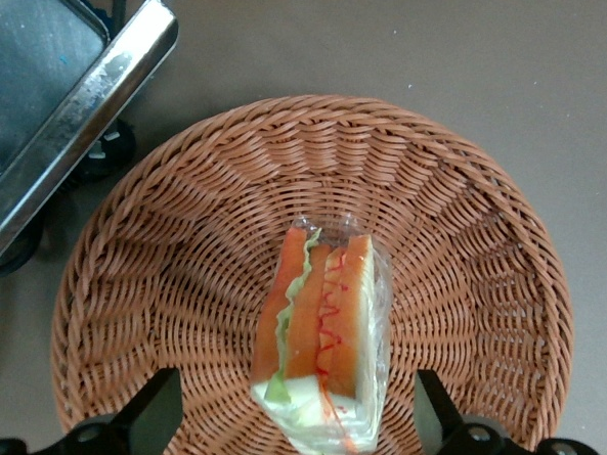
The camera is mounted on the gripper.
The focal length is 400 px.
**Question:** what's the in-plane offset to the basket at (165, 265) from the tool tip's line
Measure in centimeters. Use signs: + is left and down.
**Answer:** (9.1, -2.8)

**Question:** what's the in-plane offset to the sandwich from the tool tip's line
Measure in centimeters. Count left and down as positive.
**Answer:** (-0.9, -1.8)

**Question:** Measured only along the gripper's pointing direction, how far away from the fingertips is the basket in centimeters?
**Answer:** 9.3

